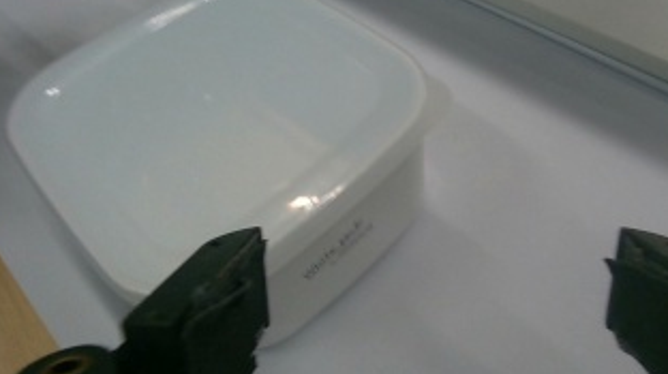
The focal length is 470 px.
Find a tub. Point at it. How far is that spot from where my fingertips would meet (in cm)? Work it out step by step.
Where the fingertips would meet: at (434, 255), depth ≈ 11.2 cm
Tub: at (223, 133), depth ≈ 14.5 cm
Forward = object depth − fingertip depth = 14.5 − 11.2 = 3.3 cm
Right of the fingertips ≈ -6.3 cm
Down from the fingertips ≈ -3.6 cm
Total distance = √(forward² + right² + down²) = √(3.3² + (-6.3)² + (-3.6)²) = 8.0 cm
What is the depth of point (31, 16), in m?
0.30
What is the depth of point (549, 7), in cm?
23.5
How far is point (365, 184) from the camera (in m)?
0.14
